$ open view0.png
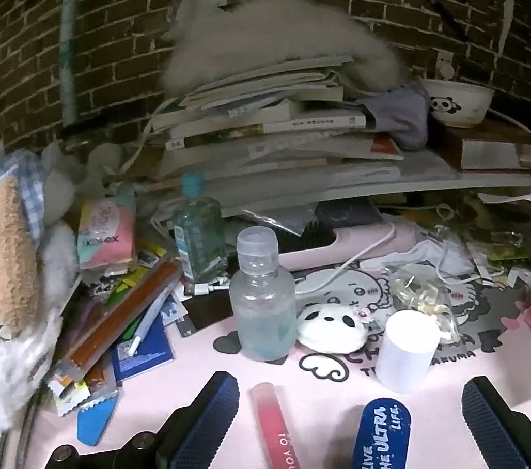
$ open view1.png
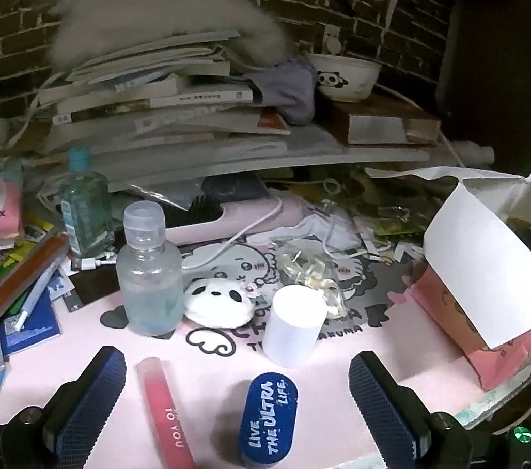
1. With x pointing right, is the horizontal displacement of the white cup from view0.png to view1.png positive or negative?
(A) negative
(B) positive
(A)
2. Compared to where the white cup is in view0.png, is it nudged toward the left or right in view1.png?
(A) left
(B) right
(A)
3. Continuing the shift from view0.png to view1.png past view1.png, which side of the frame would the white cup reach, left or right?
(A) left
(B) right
(A)
